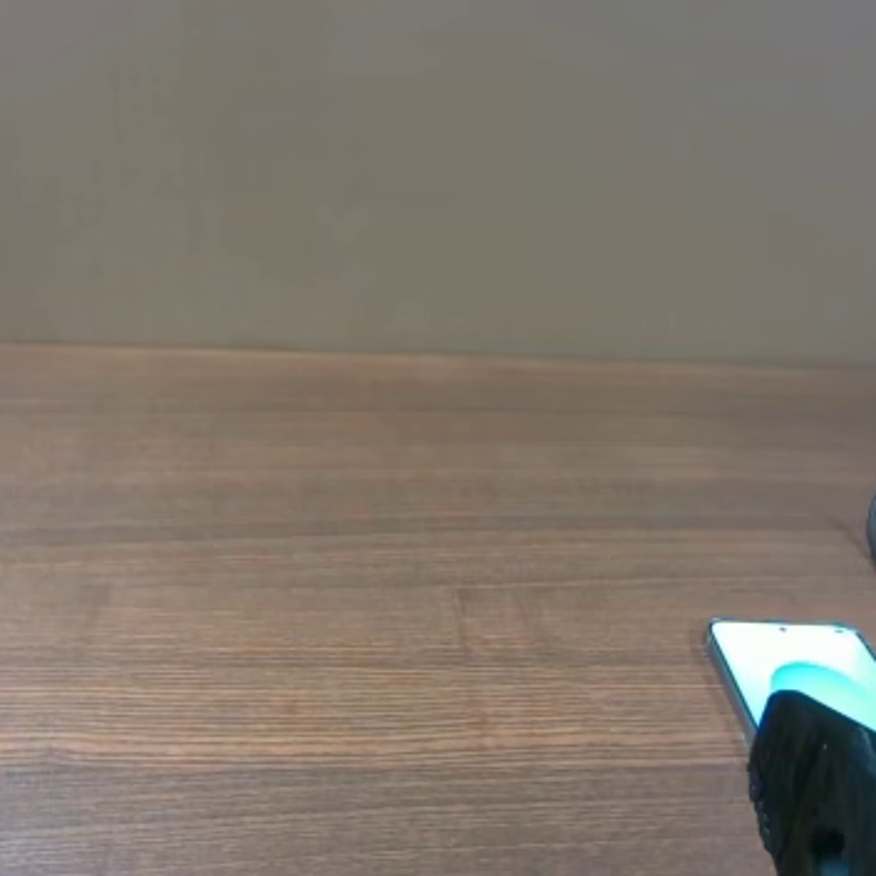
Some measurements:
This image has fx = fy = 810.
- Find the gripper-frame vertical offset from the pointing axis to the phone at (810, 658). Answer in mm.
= 164 down
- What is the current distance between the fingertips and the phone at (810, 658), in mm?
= 324
